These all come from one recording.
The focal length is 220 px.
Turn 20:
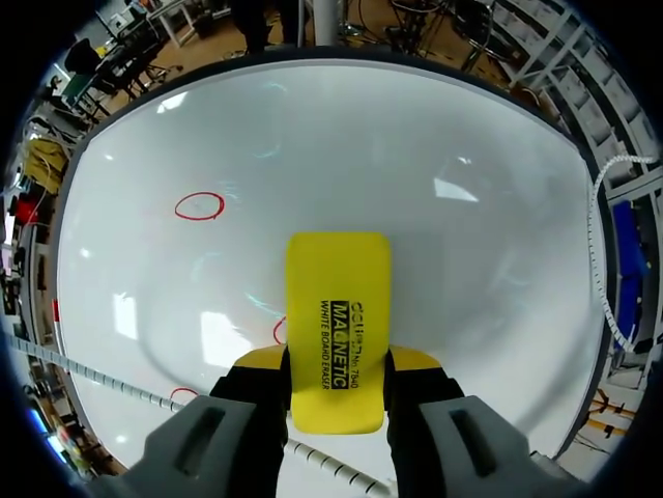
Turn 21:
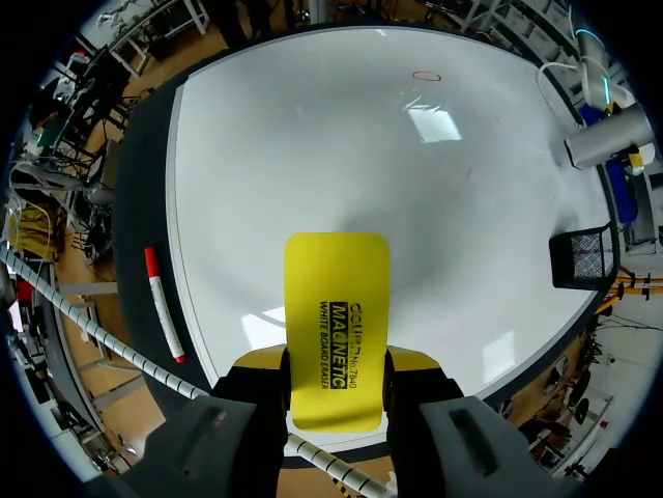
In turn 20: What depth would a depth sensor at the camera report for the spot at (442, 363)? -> ~4.6 inches.
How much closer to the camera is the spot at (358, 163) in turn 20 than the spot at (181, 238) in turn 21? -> 2.5 inches.
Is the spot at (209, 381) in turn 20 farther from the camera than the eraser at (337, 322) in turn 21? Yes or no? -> Yes.
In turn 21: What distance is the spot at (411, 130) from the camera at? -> ~8.0 inches.
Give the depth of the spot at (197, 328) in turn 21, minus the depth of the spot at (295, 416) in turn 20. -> 4.2 inches.
